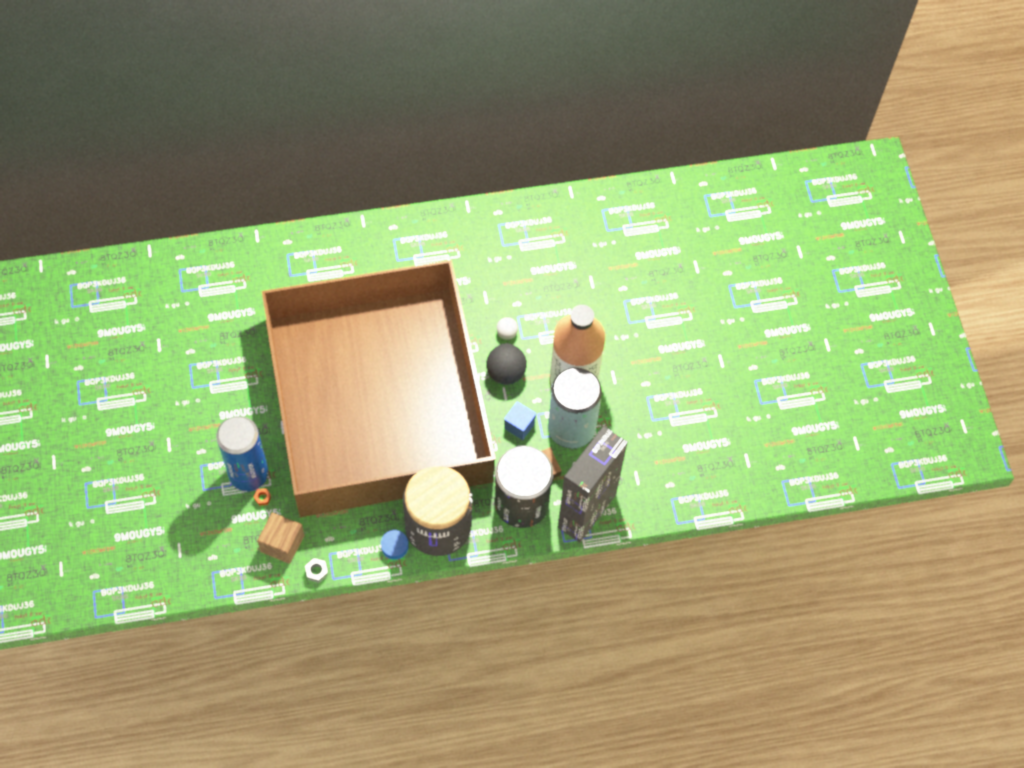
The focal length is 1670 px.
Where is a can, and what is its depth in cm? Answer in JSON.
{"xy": [242, 453], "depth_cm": 212.0}
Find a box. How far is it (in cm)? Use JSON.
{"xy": [591, 484], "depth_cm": 206.2}
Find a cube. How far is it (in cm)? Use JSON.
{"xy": [519, 421], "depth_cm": 225.6}
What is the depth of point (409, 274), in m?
2.31
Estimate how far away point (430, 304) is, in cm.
236.4
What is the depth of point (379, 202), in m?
2.60
